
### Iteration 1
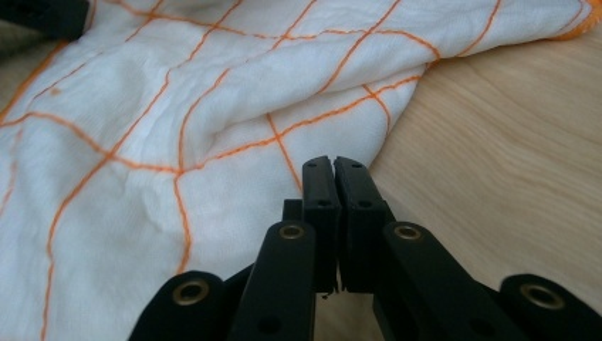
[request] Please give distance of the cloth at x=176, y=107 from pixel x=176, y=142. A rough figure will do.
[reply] 2 cm
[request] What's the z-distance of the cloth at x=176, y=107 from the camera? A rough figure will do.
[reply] 13 cm
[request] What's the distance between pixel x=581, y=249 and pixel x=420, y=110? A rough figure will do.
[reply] 7 cm
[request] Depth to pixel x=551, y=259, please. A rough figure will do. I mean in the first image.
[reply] 10 cm

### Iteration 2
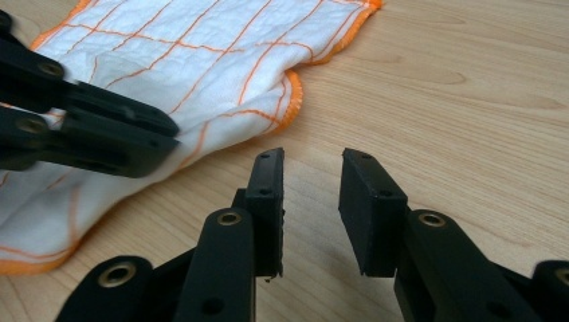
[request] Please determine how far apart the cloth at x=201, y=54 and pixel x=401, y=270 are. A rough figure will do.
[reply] 20 cm
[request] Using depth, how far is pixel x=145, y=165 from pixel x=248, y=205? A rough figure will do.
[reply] 6 cm
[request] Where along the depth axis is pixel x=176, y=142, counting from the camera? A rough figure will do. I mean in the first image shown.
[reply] 12 cm
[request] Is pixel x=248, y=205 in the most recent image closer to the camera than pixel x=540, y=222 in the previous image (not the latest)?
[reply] yep

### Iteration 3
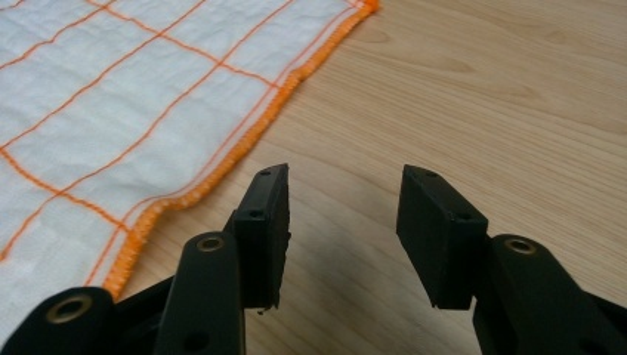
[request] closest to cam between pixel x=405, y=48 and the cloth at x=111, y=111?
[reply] the cloth at x=111, y=111

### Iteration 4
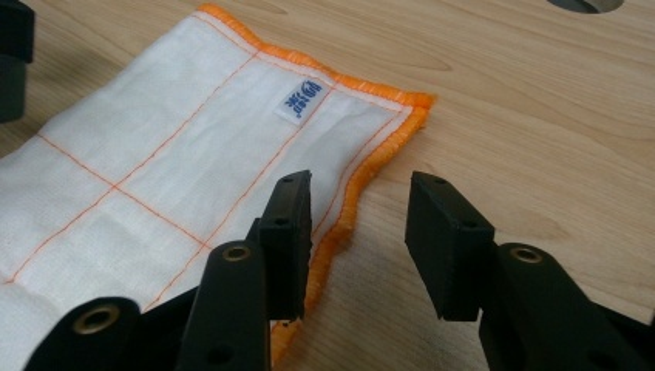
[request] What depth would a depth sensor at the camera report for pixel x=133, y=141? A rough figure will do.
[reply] 15 cm
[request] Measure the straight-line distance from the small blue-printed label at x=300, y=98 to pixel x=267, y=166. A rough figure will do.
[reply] 4 cm
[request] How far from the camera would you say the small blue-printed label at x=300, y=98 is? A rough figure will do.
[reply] 15 cm
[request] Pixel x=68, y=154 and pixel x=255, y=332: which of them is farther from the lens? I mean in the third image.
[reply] pixel x=68, y=154
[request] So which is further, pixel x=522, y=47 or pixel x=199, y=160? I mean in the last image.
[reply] pixel x=522, y=47

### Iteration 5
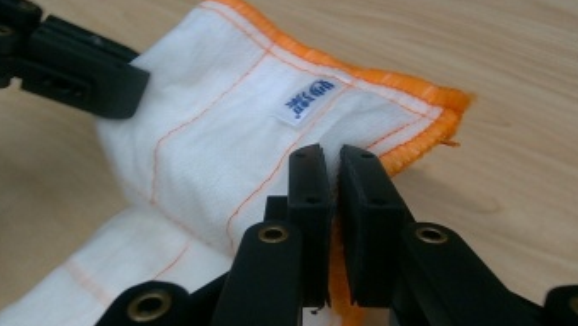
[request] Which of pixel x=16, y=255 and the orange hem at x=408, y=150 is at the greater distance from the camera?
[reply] pixel x=16, y=255
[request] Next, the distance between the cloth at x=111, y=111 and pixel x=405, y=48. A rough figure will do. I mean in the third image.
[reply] 16 cm
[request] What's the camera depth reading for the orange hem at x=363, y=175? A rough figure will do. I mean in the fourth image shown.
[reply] 13 cm
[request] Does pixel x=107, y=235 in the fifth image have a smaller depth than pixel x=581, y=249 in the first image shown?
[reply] nope
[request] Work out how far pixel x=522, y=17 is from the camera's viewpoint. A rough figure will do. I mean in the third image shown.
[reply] 21 cm
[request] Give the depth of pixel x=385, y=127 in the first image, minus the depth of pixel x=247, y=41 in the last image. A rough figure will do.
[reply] -3 cm
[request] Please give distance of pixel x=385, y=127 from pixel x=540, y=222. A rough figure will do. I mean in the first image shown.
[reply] 6 cm
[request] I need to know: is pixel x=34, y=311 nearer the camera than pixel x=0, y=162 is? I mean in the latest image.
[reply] yep
